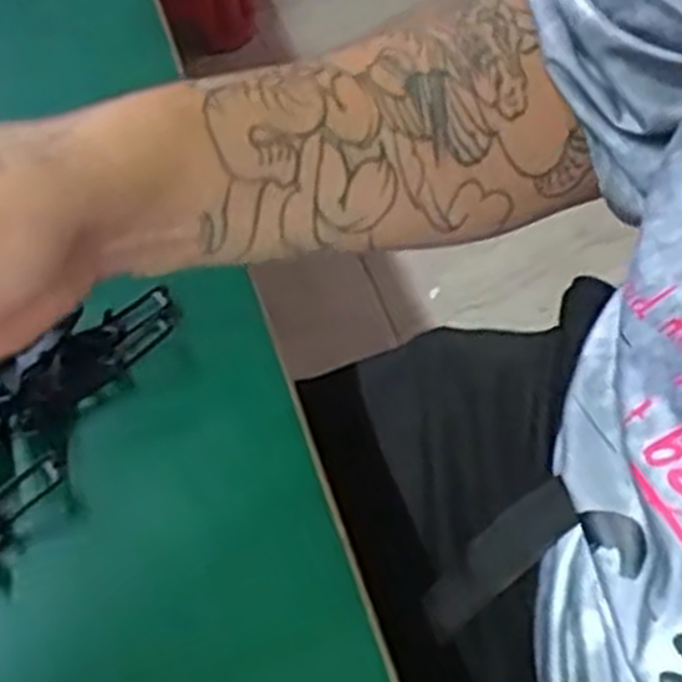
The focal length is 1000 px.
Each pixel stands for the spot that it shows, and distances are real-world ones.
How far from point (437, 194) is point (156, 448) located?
15.7cm

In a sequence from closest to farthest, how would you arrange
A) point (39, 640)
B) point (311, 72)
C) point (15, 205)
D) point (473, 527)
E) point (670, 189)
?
point (15, 205)
point (670, 189)
point (311, 72)
point (39, 640)
point (473, 527)

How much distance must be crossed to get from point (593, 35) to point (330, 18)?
1468 millimetres

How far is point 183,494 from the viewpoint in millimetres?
407

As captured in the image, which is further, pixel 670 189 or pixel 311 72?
pixel 311 72

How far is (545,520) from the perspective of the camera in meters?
0.421

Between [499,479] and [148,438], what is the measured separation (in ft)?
0.642

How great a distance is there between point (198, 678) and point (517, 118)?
0.754ft

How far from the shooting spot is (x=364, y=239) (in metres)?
0.363

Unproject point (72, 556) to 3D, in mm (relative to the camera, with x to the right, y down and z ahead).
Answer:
(-101, 80, 390)

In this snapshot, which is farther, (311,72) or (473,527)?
(473,527)

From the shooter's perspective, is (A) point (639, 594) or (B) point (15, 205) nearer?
(B) point (15, 205)

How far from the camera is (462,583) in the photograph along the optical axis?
437 mm

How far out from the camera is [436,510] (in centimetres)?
53.1

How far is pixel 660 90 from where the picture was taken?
0.345 metres

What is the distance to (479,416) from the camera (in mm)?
555

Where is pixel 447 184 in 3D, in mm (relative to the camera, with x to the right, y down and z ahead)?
(39, -58, 365)

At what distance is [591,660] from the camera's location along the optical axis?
39.7cm

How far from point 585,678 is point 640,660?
0.052m

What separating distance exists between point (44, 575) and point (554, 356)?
0.305m

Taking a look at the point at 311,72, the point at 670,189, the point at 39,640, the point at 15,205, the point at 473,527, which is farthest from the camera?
the point at 473,527

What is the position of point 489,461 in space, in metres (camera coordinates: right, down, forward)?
(0.077, 0.060, 0.536)

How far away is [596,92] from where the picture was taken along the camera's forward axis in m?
0.364
